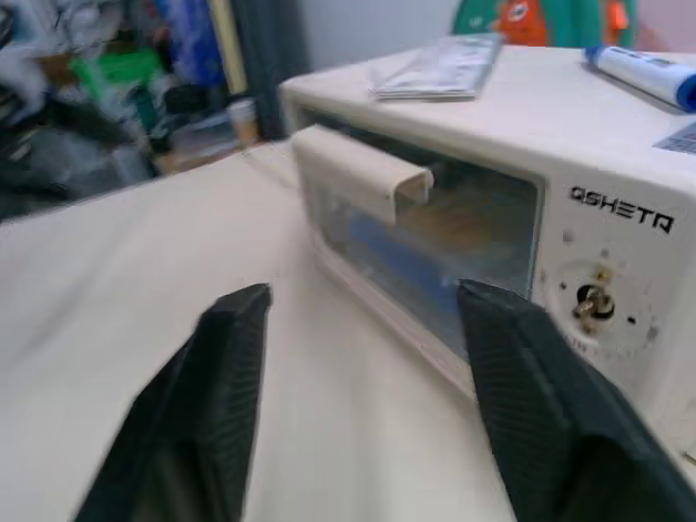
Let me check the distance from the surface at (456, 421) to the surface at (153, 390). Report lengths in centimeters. 24.8
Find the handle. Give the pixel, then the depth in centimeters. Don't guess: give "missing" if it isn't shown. (357, 171), 24.0 centimetres
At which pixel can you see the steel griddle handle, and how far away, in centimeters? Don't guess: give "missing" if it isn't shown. missing
